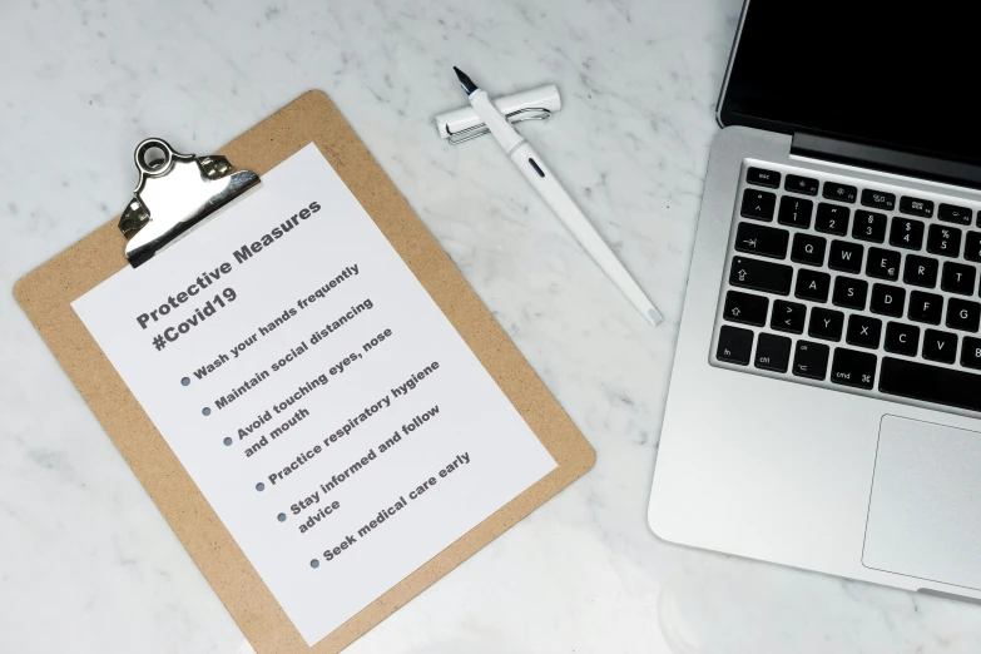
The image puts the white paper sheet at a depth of 65.6 centimetres.
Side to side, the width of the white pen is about 1.1 centimetres.
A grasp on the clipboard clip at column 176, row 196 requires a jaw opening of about 6.5 centimetres.
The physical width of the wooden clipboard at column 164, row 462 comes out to 21.2 centimetres.
